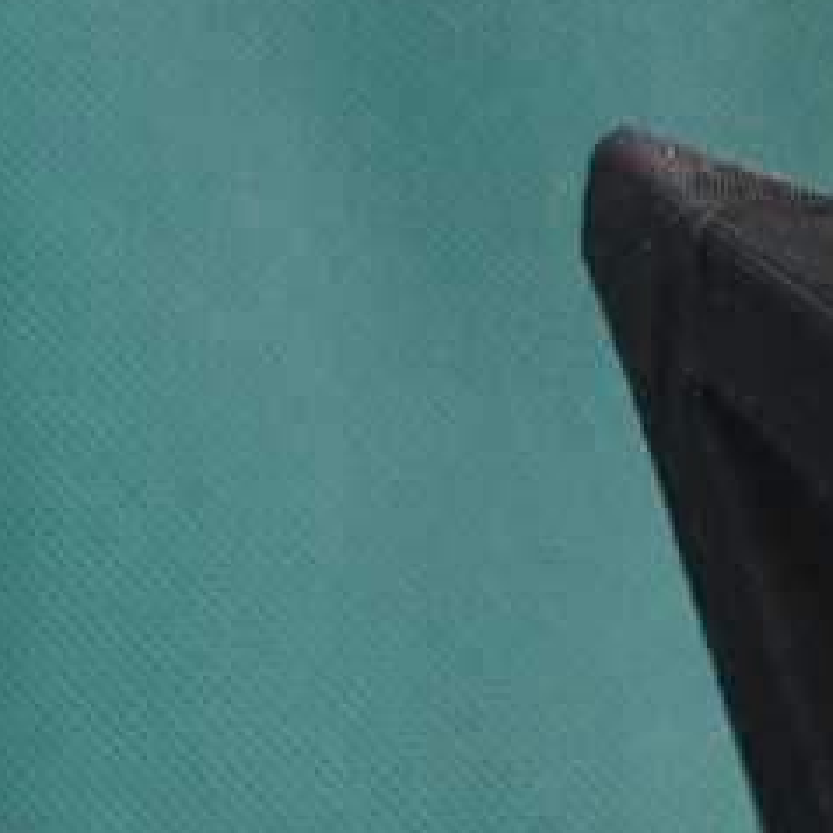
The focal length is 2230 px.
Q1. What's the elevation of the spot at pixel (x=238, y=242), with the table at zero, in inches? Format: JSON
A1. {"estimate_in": 0.0}

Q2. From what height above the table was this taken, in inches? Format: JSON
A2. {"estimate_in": 9.4}

